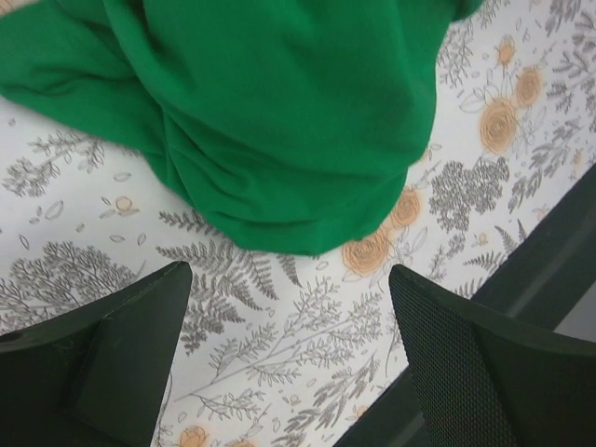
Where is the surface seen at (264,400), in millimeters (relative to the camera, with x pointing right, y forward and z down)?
(-19, 253, 121)

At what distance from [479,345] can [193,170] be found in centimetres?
13.7

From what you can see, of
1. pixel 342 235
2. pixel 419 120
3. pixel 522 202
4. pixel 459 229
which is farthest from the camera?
pixel 522 202

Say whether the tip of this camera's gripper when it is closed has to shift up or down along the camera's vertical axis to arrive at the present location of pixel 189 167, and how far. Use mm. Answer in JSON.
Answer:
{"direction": "up", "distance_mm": 46}

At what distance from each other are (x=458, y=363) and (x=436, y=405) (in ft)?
0.070

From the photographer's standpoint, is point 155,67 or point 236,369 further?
point 236,369

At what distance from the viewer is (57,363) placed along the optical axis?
6.7 centimetres

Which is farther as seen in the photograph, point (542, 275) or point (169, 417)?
point (542, 275)

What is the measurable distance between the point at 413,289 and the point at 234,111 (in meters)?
0.084

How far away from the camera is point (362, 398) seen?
289mm

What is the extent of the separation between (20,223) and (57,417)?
14.4 centimetres

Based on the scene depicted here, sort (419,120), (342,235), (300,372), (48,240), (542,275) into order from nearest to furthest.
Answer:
(419,120) < (48,240) < (342,235) < (300,372) < (542,275)

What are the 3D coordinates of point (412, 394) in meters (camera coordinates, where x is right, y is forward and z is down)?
(0.104, 0.310, 0.143)

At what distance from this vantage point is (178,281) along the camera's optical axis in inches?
5.41

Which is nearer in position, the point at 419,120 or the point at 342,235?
the point at 419,120

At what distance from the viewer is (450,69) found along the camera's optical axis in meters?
0.256

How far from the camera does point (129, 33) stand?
118 mm

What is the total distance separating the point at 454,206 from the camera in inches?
11.20

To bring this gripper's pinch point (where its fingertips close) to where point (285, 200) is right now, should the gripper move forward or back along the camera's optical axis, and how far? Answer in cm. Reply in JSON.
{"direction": "forward", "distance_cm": 3.2}

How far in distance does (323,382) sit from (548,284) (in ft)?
0.822

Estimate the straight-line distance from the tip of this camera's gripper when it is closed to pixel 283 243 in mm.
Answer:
56

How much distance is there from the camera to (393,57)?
10.5 centimetres

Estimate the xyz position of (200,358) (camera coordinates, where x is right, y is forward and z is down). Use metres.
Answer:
(-0.056, 0.228, 0.082)

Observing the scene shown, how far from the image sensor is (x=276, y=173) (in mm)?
170

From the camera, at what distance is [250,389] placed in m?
0.247

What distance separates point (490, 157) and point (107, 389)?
0.990ft

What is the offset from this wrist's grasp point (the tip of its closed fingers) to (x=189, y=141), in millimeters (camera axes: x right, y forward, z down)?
(-44, 14, -56)
